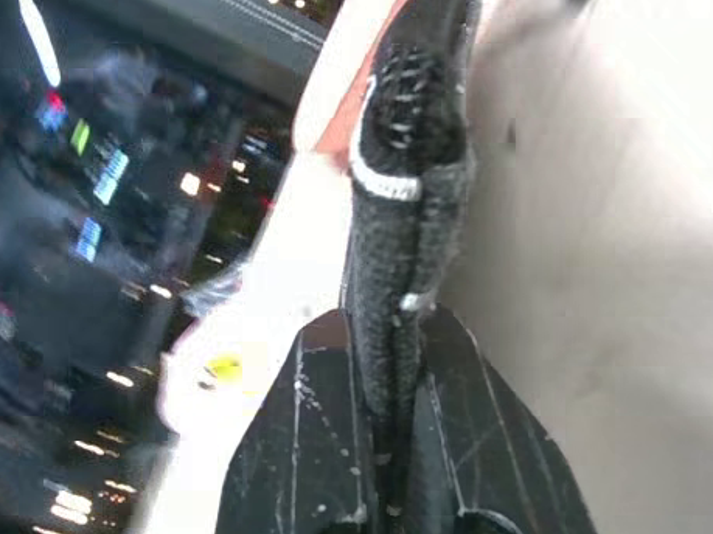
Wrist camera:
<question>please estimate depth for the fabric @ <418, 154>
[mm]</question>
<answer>60mm</answer>
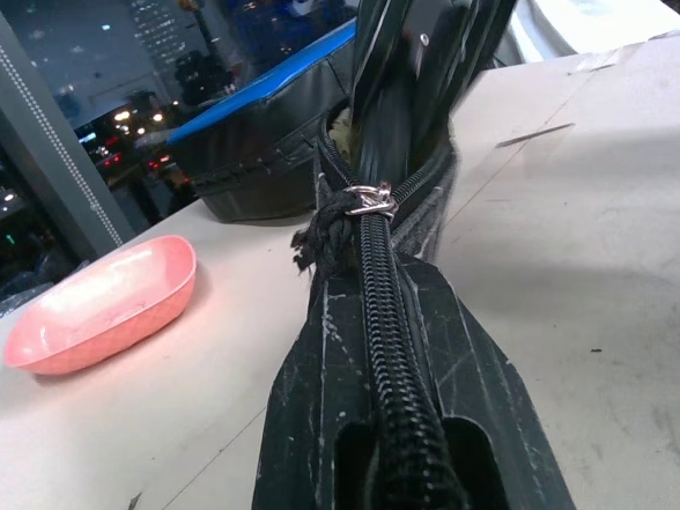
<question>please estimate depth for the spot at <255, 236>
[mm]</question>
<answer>450mm</answer>
